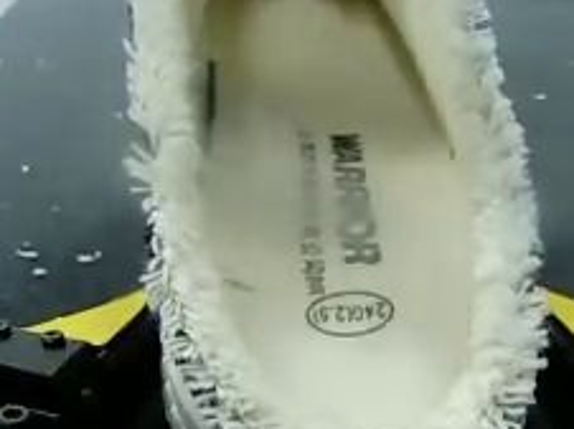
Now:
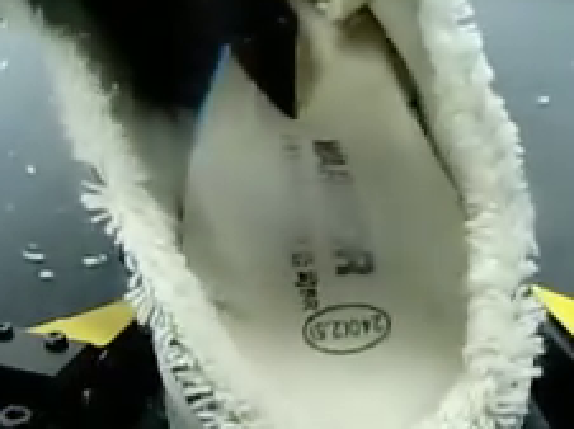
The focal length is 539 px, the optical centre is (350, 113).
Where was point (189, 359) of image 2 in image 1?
[193, 352]
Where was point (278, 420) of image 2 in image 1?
[284, 416]
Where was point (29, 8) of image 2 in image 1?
moved
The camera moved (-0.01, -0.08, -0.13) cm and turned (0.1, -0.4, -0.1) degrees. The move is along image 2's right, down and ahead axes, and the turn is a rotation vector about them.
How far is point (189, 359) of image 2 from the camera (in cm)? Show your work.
Match in image 1: (193, 352)
Lens distortion: too large to triangulate
Depth by eye ≈ 8.2 cm
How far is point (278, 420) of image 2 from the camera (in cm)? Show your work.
Match in image 1: (284, 416)
Lens distortion: too large to triangulate
Depth by eye ≈ 7.9 cm
